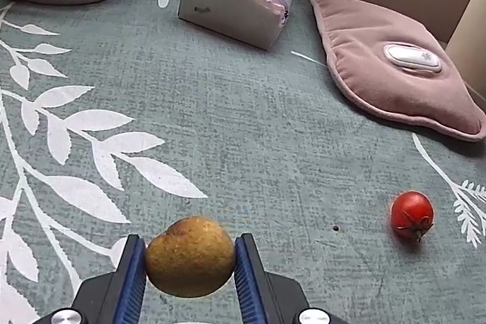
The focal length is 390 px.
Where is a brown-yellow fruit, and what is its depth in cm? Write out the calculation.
Pixel: (192, 258)
Endpoints: (156, 287), (226, 232)
Apparent span = sqrt((226 - 156)^2 + (287 - 232)^2) = 89 px
Physical span ≈ 2.7 cm
Depth = focal length * physical span / apparent span = 390 * 2.7 / 89 = 11.8 cm
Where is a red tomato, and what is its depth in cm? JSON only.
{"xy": [409, 209], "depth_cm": 19.6}
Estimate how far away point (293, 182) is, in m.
0.220
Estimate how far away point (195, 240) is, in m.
0.112
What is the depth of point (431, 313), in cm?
16.6
